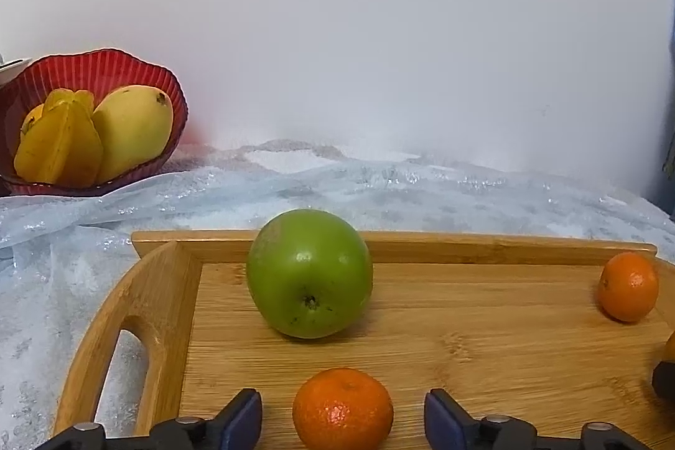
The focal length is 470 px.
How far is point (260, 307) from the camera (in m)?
0.206
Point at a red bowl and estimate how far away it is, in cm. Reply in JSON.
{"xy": [101, 71], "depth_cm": 42.6}
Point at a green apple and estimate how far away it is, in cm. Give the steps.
Position in the image: (308, 271)
Edges: (309, 209), (309, 338)
Size in the image = 338 − 209 = 129 px
Physical size ≈ 5.8 cm
Depth = focal length × physical size ÷ size in the image = 470 × 5.8 ÷ 129 = 21.1 cm
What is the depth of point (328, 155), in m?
0.512
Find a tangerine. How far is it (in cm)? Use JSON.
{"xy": [343, 411], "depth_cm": 15.5}
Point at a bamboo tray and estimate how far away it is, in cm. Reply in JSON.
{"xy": [498, 321], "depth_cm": 24.7}
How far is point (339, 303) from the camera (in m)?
0.202
